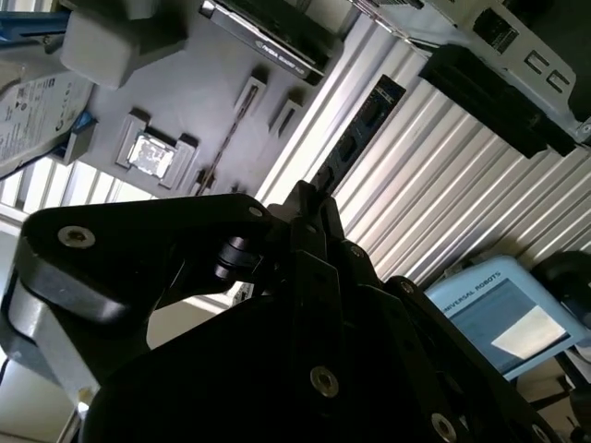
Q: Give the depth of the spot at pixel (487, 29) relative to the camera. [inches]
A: Roughly 6.0 inches from the viewpoint.
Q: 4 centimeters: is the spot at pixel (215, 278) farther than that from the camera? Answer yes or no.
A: Yes.
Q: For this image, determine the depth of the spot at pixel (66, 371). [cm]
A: The spot at pixel (66, 371) sits about 6.5 centimeters away.
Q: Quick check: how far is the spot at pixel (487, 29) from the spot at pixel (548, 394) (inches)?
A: My estimate is 93.5 inches.
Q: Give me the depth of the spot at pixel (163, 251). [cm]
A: It's roughly 8.0 centimeters from the lens.
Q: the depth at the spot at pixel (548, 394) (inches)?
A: It's about 75.0 inches away.
